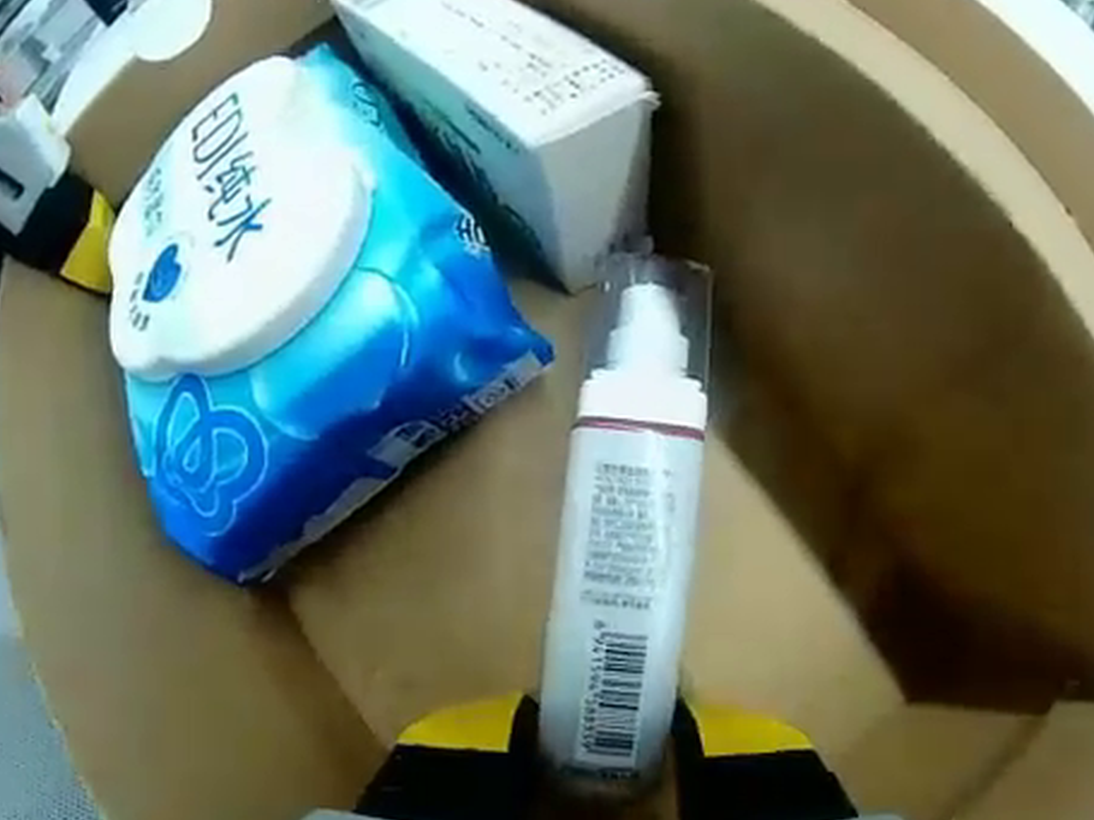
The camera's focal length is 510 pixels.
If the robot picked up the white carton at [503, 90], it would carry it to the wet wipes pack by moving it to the left in the frame.
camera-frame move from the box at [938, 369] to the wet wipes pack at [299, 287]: 10.3cm left, 1.5cm up and 0.7cm forward
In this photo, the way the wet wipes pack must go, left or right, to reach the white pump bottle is right.
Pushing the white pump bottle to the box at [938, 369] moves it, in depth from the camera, closer
